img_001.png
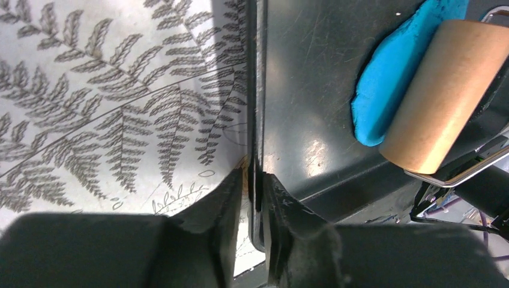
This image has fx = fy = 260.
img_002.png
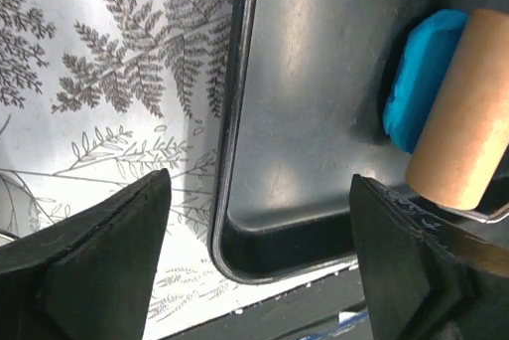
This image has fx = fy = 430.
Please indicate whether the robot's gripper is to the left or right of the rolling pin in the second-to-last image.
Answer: left
